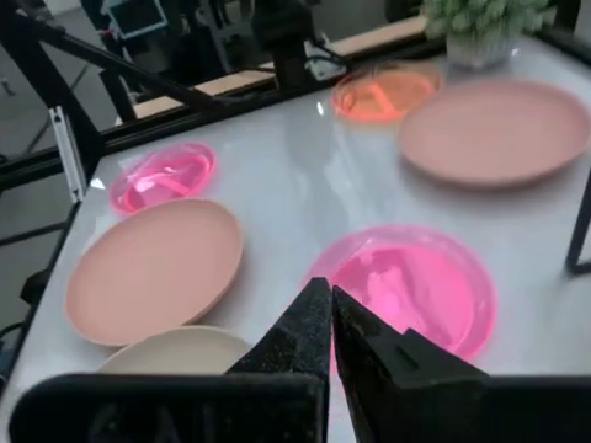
Estimate how far point (483, 156) lies from point (418, 363) in the physical scene. (in inches)
Going straight from point (418, 363) to point (483, 156) covers 17.0 in.
Next, the distance between point (388, 59) and point (475, 247). (in inches)
The straight-line distance between point (388, 59) and point (475, 247) is 15.6 in.
What is the distance between point (555, 366) and point (453, 87), measured point to point? (in inches)
The vector from point (555, 366) to point (453, 87) has a length of 14.3 in.
Of point (382, 279) and point (418, 363), which lies nearer to the camera?
Weighing point (382, 279) against point (418, 363) for camera distance, the nearer is point (418, 363).
How far back from the lens is point (475, 247)? (in inches)
In this image, the depth of point (475, 247) is roughly 14.4 in.
Depth reading at point (453, 87)? (in inches)
From the lens, point (453, 87) is about 20.4 in away.
For this image, determine the depth of point (388, 59). (in inches)
The estimated depth of point (388, 59) from the camera is 25.3 in.
